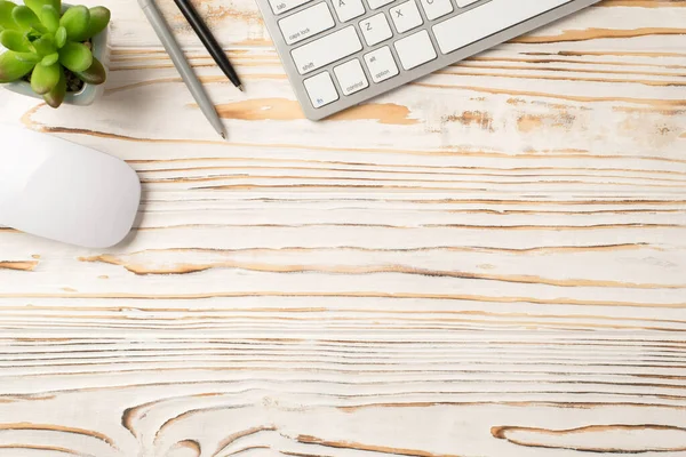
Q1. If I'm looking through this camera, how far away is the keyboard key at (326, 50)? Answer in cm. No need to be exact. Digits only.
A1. 56

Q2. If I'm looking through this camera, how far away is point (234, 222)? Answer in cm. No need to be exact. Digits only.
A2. 57

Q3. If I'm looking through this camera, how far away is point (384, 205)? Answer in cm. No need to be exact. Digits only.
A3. 58

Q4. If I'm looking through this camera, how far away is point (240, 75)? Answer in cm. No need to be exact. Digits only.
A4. 57

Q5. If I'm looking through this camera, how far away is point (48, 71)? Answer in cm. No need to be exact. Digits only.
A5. 50

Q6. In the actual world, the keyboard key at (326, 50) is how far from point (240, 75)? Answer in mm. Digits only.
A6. 56

